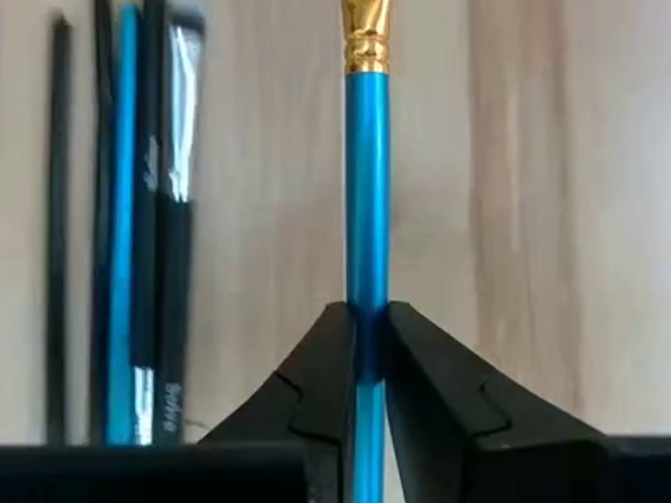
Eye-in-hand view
Are the camera and the blue-handled brush @ (x=365, y=162) separated by more than 7.5 centimeters? -> Yes.
I want to know how far the spot at (x=292, y=55) is from the camera. Use centimetres. -> 13.4
Please tell me the depth of the spot at (x=173, y=240) as seen from the camera. Use centimetres. -> 13.3
Is the spot at (x=571, y=333) less than 8 centimeters away from where the picture was taken? -> No.
